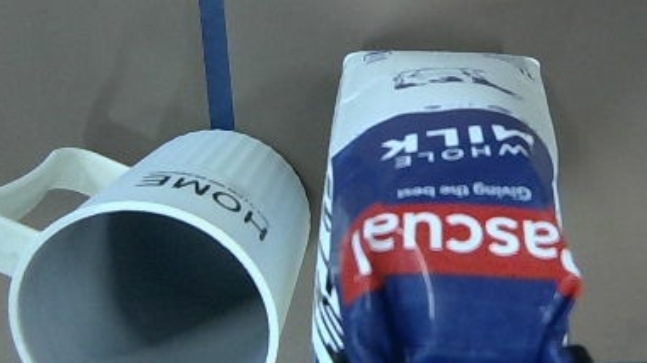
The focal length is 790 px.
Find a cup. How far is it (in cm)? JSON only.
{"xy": [150, 299], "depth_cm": 31.5}
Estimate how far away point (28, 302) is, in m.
0.245
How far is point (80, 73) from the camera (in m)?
0.323
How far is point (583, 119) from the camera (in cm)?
32.0
